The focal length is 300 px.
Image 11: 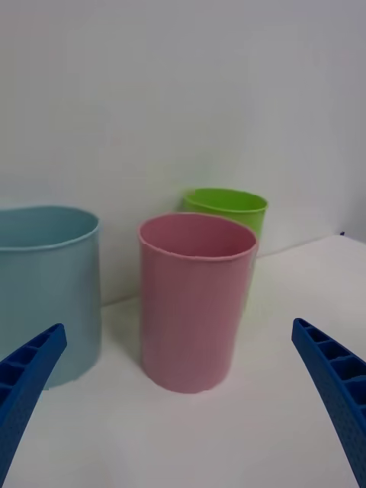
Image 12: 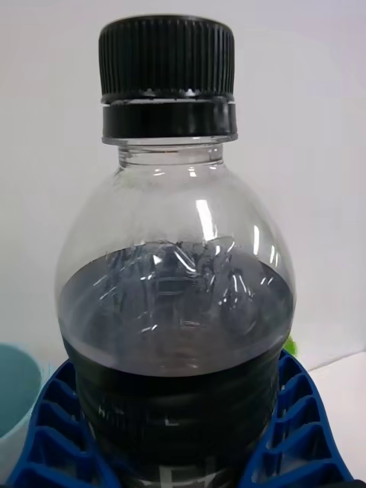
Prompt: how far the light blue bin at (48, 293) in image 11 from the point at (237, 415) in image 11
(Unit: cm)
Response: 29.8

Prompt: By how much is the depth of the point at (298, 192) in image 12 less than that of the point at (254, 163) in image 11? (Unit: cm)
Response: 16.8

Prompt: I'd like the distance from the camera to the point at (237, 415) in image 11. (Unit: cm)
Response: 40.5

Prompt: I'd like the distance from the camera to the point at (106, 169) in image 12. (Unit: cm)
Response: 35.8

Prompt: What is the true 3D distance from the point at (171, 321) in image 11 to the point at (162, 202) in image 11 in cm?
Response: 28.6

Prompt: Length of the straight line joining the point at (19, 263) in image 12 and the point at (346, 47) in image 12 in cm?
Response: 57.6

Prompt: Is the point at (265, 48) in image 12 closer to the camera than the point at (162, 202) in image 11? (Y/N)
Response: Y

